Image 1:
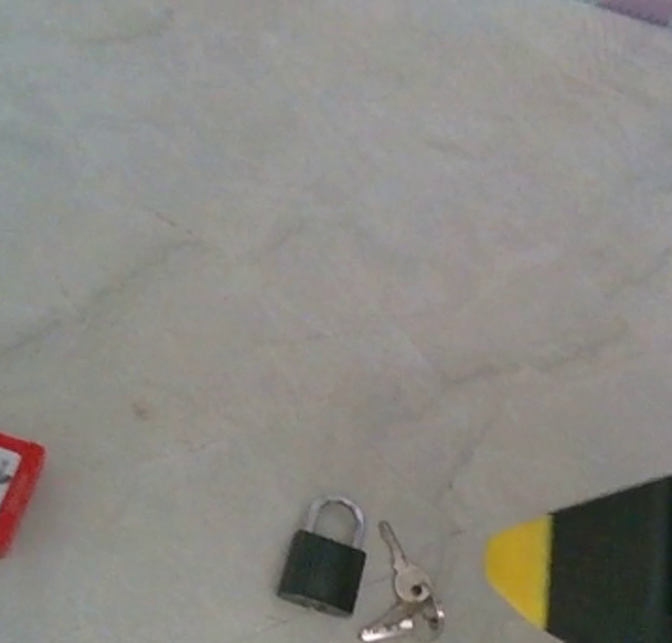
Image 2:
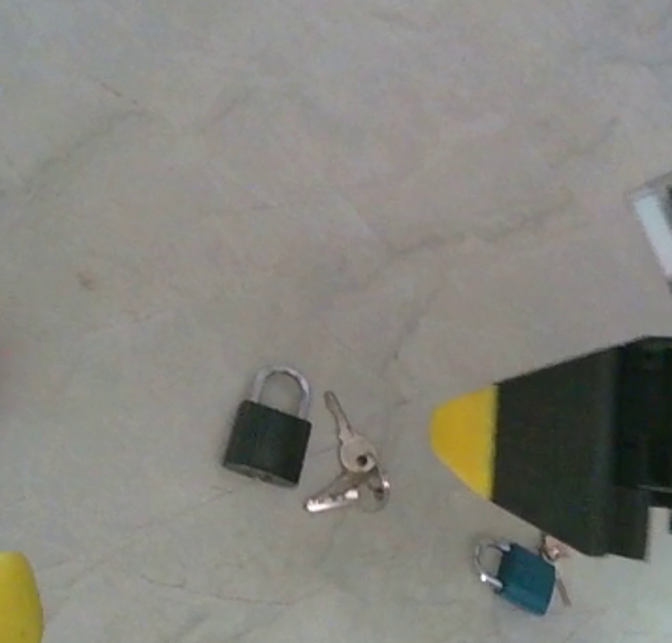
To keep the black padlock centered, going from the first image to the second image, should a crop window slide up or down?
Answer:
up
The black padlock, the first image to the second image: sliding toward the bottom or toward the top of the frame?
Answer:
toward the top
